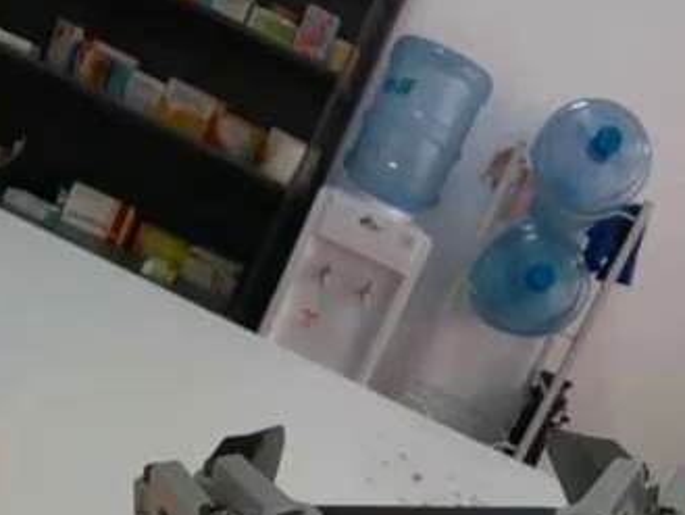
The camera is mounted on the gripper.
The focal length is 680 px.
Q1. Which of the spot at (542, 228) and the spot at (259, 282) is the camera farther from? Use a full sentence.
A1. Out of the spot at (542, 228) and the spot at (259, 282), the one further from the camera is the spot at (259, 282).

Q2. Determine whether the spot at (457, 334) is located at a distance greater than 99 cm from the camera. True or false?
A2. true

Q3. So is the spot at (434, 103) further from the camera than 200 cm, would you say? True or false?
A3. false

Q4. Compute the depth difference, the spot at (332, 347) minus the spot at (178, 313). Give it in centimeters. Use a full sentence.
A4. In this image, the spot at (332, 347) is behind the spot at (178, 313) by roughly 103 cm.

Q5. Guess how far the spot at (638, 44) is from the lens. Give it in centimeters. Use a full sentence.
A5. The spot at (638, 44) is at a depth of 183 cm.

